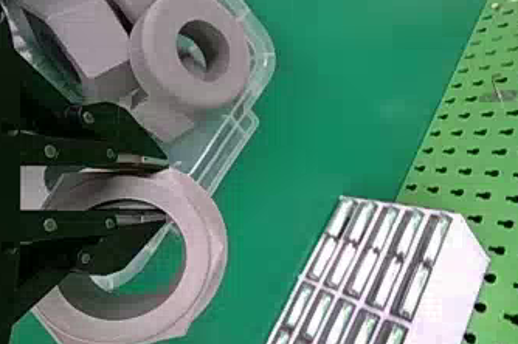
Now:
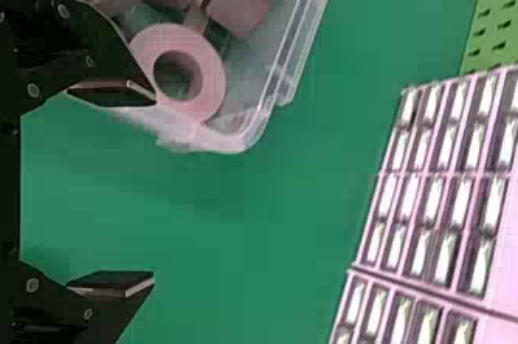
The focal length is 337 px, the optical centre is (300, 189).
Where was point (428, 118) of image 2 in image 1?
[355, 238]
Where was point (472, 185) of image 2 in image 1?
[375, 323]
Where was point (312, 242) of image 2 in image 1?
[208, 342]
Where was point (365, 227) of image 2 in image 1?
[272, 329]
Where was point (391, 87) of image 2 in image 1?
[330, 191]
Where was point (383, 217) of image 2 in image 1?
[291, 326]
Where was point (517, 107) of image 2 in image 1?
[430, 258]
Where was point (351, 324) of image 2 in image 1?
out of view
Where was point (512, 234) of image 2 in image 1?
out of view
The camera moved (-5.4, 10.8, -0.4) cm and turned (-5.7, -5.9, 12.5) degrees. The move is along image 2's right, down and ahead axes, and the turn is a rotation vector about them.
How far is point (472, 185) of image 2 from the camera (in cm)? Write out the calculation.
In image 1: (375, 323)
Lens distortion: small
Without the rotation = (375, 323) rotated by (5.7, 5.9, -12.5) degrees = (433, 267)
Parallax in y = 267 − 185 = 82 px
Pixels from centre = 267 − 189 = 78 px
Depth = (focal length × move down − pixels from centre × move ahead) ÷ parallax = (337 × 10.8 − 78 × (-0.4)) ÷ 82 = (3639.6 − (-31.2)) ÷ 82 = 3670.8 ÷ 82 = 44.8 cm
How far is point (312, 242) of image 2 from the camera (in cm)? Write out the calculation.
In image 1: (208, 342)
Lens distortion: small
Without the rotation = (208, 342) rotated by (5.7, 5.9, -12.5) degrees = (277, 313)
Parallax in y = 313 − 242 = 71 px
Pixels from centre = 313 − 189 = 124 px
Depth = (focal length × move down − pixels from centre × move ahead) ÷ parallax = (337 × 10.8 − 124 × (-0.4)) ÷ 71 = (3639.6 − (-49.6)) ÷ 71 = 3689.2 ÷ 71 = 52.0 cm
